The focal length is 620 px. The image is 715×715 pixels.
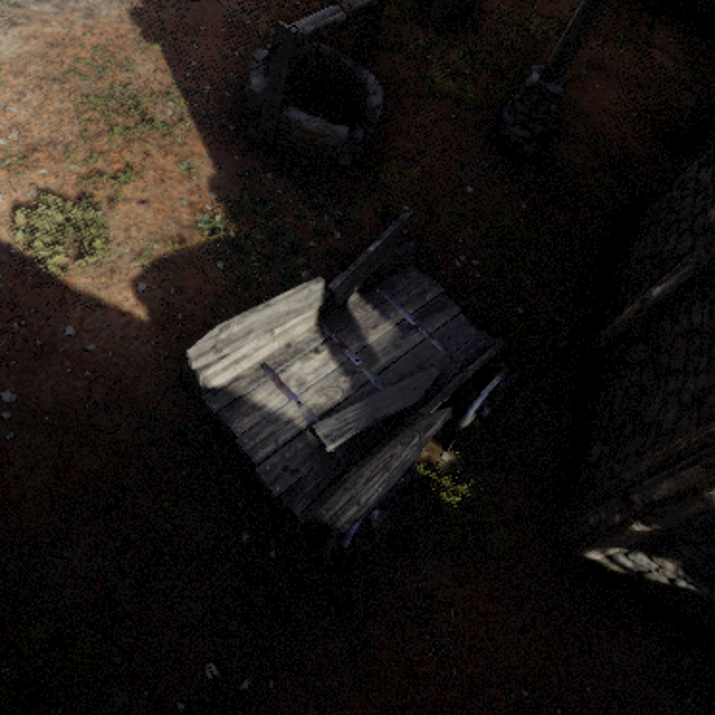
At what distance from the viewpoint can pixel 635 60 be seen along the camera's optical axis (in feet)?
37.8

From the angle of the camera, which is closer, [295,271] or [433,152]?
[295,271]

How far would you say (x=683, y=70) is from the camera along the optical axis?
38.5ft

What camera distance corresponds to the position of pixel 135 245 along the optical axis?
286 inches

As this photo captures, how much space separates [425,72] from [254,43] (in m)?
2.97

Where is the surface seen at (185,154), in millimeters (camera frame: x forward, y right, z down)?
(8060, -2359, -2805)

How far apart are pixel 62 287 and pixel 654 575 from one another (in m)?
6.85

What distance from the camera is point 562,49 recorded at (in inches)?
328

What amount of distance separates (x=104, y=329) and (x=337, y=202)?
3.51m

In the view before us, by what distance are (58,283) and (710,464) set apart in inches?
259

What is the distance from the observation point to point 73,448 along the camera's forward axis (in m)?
6.14

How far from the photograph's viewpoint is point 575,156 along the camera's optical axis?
9.89m

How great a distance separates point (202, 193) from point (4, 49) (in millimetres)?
3735

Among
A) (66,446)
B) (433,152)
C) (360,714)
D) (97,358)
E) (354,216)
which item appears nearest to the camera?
(360,714)

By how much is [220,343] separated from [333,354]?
129cm

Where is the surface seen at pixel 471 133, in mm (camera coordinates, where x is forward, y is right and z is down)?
(9704, 1888, -3717)

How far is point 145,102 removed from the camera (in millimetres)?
8260

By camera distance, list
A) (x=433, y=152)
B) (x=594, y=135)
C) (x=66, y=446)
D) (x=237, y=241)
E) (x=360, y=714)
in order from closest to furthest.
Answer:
(x=360, y=714) < (x=66, y=446) < (x=237, y=241) < (x=433, y=152) < (x=594, y=135)

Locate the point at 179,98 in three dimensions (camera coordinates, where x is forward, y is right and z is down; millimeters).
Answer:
(8452, -2595, -3791)

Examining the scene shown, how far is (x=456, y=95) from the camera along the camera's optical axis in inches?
387

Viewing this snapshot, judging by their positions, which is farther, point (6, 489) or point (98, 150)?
point (98, 150)

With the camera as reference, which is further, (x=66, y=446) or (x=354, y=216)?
(x=354, y=216)

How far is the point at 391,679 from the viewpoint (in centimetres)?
594
